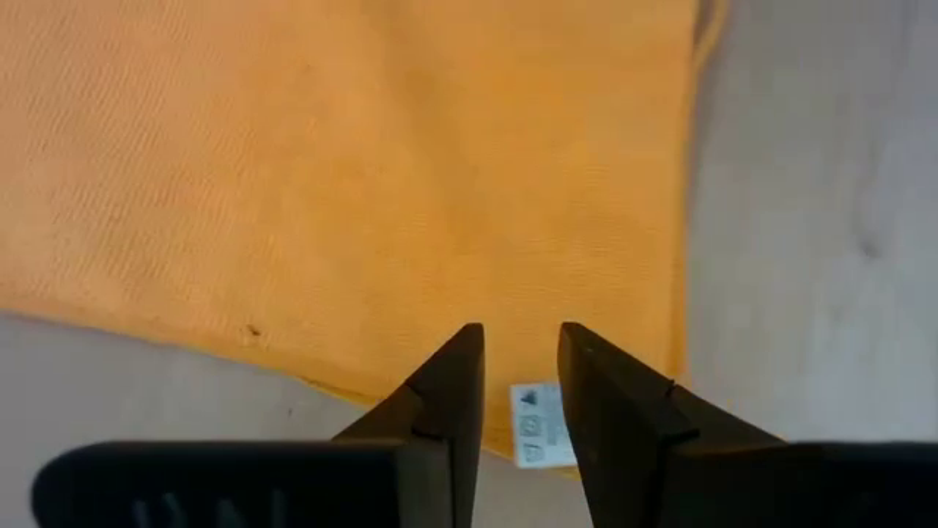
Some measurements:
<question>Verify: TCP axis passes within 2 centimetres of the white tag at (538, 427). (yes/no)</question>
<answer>no</answer>
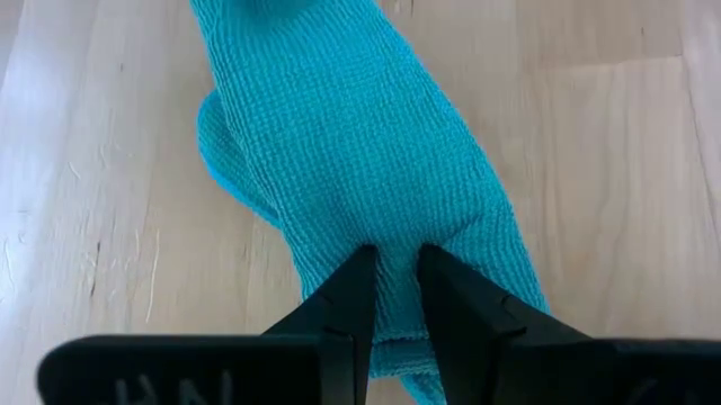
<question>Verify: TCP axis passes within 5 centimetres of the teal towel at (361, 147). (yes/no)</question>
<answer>yes</answer>
